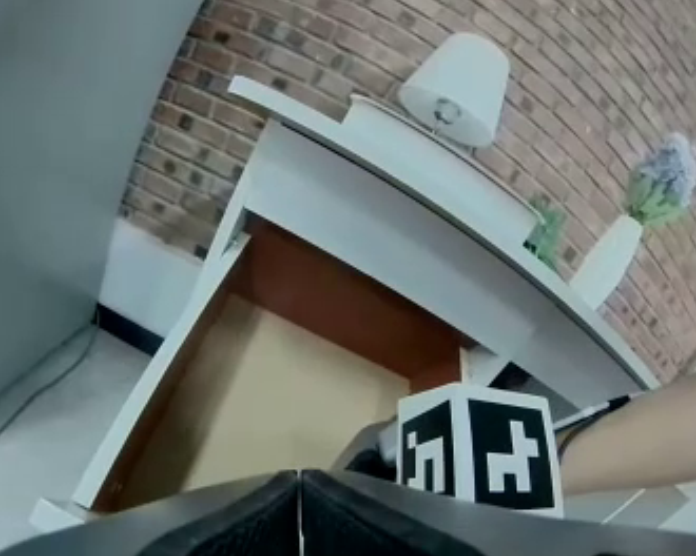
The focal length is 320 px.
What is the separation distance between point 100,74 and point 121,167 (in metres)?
0.26

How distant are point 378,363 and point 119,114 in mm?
687

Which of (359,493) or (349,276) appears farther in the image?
(349,276)

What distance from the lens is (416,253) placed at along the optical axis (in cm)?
29.0

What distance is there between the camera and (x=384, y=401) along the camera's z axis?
1.285ft

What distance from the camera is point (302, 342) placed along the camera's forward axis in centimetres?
38.6

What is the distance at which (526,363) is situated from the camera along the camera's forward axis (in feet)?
1.09

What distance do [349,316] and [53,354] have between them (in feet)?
2.67

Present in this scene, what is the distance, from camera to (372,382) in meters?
0.40

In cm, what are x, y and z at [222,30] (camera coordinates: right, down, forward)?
(-27.8, -62.0, 65.4)

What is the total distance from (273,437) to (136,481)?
13.9cm

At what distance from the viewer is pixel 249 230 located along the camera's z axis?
316 mm

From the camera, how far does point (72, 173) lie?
1.524ft

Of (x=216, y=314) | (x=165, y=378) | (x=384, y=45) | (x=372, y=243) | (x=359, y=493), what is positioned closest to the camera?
(x=359, y=493)

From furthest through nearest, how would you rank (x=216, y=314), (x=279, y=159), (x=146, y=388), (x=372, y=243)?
(x=216, y=314) → (x=372, y=243) → (x=279, y=159) → (x=146, y=388)

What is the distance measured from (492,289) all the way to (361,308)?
0.14 metres

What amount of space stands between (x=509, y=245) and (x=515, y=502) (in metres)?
0.17

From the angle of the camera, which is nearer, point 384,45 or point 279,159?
point 279,159

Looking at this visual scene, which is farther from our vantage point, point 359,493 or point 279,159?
point 279,159

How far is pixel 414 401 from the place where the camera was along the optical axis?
0.582 ft

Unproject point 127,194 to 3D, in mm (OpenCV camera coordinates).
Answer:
(-593, -249, 746)

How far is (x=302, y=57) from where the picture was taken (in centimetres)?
69.6

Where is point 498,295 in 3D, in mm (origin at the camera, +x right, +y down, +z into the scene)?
(147, 15, 304)
